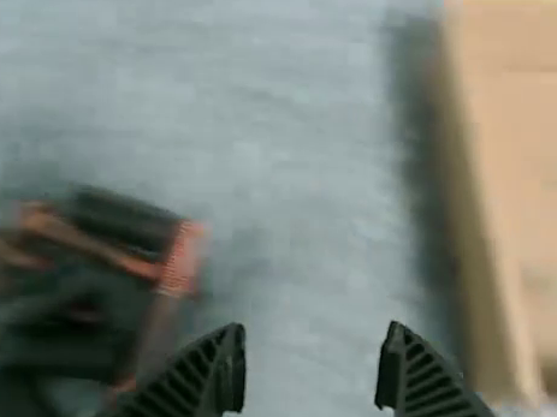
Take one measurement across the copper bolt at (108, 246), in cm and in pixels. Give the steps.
True span: about 5.7 cm
Edges: (22, 211), (157, 266)
Span in pixels = sqrt((157 - 22)^2 + (266 - 211)^2) = 146 px
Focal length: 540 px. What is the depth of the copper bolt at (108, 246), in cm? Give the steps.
Distance from the camera = focal length * true span / span in pixels = 540 * 5.7 / 146 = 21.1 cm
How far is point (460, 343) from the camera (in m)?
0.200
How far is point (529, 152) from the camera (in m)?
0.227
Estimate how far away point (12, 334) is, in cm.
18.7
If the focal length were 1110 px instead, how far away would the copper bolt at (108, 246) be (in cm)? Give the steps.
Distance from the camera = focal length * true span / span in pixels = 1110 * 5.7 / 146 = 43.3 cm
